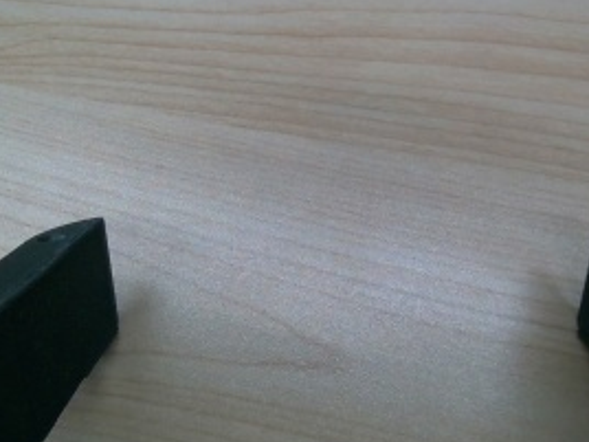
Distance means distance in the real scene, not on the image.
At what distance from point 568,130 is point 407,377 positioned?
0.244 ft

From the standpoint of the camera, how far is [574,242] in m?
0.105

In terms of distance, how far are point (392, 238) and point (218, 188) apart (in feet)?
0.137

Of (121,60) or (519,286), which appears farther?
(121,60)

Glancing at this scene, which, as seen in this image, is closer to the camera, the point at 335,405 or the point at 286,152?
the point at 335,405

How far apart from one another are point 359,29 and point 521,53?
0.045m

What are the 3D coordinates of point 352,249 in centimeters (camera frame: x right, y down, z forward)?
(1.3, 0.6, 10.6)

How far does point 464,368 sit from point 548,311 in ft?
0.073

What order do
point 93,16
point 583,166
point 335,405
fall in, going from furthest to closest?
point 93,16 → point 583,166 → point 335,405

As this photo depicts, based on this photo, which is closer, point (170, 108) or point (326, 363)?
point (326, 363)

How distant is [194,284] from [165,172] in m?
0.029

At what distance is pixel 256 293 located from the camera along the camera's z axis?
102 mm

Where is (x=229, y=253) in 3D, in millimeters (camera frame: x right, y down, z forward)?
(-14, 7, 106)

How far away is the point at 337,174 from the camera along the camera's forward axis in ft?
0.373

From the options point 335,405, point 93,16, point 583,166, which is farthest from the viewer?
point 93,16

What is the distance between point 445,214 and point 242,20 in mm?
79

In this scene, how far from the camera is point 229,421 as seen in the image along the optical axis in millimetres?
92

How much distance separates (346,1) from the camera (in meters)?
0.137

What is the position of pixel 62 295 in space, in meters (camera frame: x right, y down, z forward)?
(-0.034, 0.011, 0.070)

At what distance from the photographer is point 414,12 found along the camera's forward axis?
135 millimetres

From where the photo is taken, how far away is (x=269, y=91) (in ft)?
0.407

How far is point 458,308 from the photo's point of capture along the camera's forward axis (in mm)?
100

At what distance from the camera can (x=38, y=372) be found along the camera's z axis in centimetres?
6.5
